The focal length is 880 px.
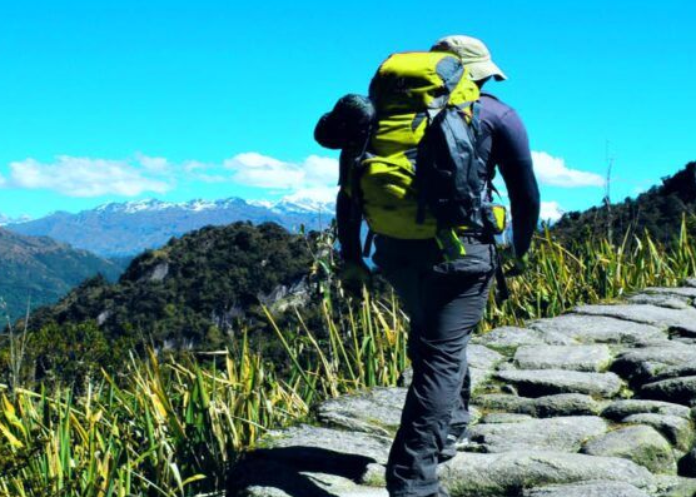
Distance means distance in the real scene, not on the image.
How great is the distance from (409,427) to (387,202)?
754 millimetres

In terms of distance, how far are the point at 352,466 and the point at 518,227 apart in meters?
1.16

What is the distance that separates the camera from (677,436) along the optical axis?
351 centimetres

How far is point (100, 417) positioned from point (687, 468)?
2.56 meters

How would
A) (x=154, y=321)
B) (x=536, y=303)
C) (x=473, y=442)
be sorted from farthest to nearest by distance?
(x=154, y=321) > (x=536, y=303) > (x=473, y=442)

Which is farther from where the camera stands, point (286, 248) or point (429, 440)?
point (286, 248)

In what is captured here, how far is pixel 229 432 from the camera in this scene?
4027 millimetres

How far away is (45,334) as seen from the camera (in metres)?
13.8

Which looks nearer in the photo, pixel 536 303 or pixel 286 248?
pixel 536 303

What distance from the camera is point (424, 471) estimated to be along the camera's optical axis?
290 centimetres

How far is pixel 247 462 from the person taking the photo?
3.58 m

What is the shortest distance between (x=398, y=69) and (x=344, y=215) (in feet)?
1.92

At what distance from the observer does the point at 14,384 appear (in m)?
4.09

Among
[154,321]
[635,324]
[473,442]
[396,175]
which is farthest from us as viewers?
[154,321]

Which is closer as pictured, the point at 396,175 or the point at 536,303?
the point at 396,175

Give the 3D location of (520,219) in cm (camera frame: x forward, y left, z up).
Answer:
(332, -65, 11)

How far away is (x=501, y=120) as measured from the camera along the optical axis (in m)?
3.01

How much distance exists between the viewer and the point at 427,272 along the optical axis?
9.77 feet

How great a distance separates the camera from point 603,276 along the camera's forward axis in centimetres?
742

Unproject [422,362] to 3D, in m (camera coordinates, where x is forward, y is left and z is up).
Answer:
(3.04, -0.26, -0.39)

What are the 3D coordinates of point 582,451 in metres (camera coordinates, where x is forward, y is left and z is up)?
(3.49, -0.92, -0.80)

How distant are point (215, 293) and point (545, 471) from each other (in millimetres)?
43519

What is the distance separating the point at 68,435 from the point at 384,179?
1.83 m
